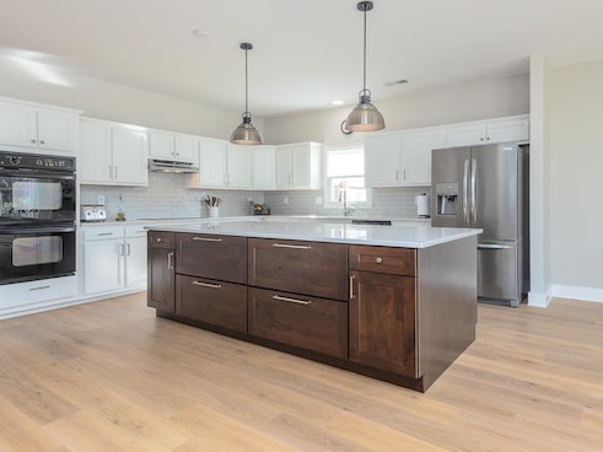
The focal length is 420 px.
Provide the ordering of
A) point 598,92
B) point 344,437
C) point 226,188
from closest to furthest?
point 344,437
point 598,92
point 226,188

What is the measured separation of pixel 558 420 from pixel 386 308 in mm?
989

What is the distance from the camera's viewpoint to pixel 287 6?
10.5ft

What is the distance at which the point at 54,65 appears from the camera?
4.78 m

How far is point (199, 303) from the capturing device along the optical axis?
3475mm

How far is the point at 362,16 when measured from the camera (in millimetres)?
3302

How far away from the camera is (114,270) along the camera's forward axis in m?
4.89

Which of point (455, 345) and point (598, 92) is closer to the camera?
point (455, 345)

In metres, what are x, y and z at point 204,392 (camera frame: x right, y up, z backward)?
(-0.54, -0.93, -2.38)

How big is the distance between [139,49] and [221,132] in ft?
8.50

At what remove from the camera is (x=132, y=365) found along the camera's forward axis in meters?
2.82

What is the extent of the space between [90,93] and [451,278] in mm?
4737

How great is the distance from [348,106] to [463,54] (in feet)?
7.88

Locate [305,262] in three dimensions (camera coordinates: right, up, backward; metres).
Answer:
(0.03, -0.24, -2.73)

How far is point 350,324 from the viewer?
251cm

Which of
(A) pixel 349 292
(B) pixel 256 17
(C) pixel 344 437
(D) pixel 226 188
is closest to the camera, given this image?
(C) pixel 344 437

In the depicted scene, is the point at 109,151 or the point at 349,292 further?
the point at 109,151

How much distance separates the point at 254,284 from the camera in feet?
10.0

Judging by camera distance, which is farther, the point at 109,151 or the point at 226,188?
the point at 226,188

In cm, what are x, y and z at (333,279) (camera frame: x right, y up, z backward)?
(20, -33, -258)

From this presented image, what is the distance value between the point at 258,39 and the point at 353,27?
90cm

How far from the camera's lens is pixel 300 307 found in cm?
277

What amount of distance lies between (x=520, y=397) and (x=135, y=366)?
2.35m
